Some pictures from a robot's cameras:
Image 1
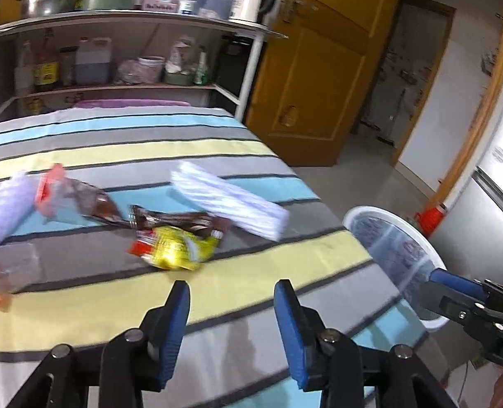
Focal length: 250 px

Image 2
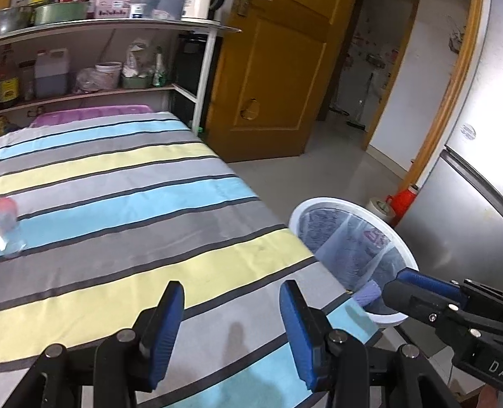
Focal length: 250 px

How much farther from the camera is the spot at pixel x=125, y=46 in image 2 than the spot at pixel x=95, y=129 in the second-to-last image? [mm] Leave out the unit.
647
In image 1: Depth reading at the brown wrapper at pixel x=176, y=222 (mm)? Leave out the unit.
191
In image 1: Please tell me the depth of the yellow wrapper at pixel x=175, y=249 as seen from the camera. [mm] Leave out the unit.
158
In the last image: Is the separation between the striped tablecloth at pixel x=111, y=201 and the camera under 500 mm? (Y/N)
Y
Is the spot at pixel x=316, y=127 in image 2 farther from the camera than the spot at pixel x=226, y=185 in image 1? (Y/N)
Y
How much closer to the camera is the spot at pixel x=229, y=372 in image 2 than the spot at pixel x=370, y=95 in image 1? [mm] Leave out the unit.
2566
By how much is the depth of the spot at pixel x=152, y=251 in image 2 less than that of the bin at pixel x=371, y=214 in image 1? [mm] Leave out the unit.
218
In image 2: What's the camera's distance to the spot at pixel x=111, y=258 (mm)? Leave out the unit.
184
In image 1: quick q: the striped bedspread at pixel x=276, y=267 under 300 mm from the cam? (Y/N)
Y
